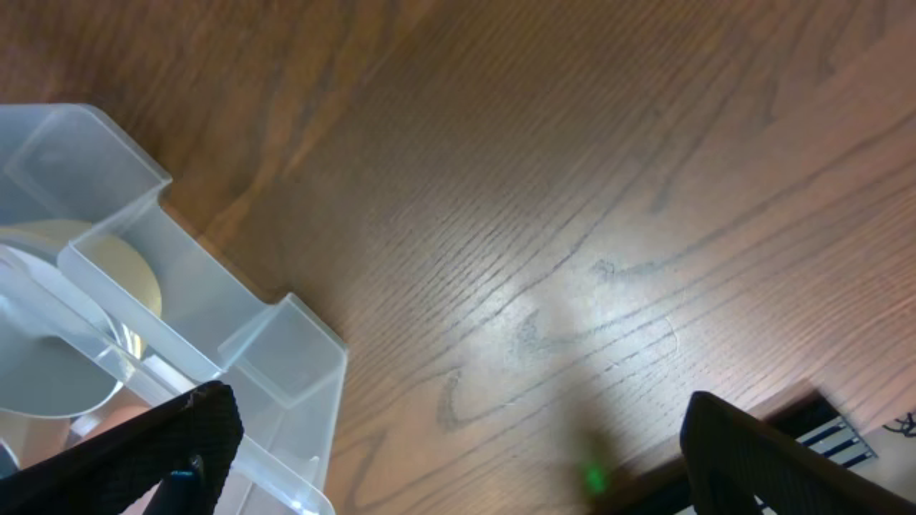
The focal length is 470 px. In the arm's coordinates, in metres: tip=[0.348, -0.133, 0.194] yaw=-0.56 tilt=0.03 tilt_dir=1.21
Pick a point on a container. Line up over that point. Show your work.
Container: pixel (158, 286)
Where the gripper would land: (458, 181)
Gap right in the picture: about -0.207 m
Gap up in the picture: about -0.077 m
Picture right, in the arm's axes = (cos(yaw), sin(yaw)) = (cos(-0.56), sin(-0.56)) = (0.847, -0.531)
Picture up, in the arm's axes = (-sin(yaw), cos(yaw)) = (0.531, 0.847)
Move = gap right * picture right + gap up * picture up = -0.207 * (0.847, -0.531) + (-0.077) * (0.531, 0.847) = (-0.216, 0.045) m
New position = tip + move = (0.348, -0.133) + (-0.216, 0.045) = (0.132, -0.088) m
Length of the move = sqrt((-0.216)^2 + 0.045^2) = 0.221 m
Lined up already (within 0.02 m)? 0.221 >= 0.02, so no
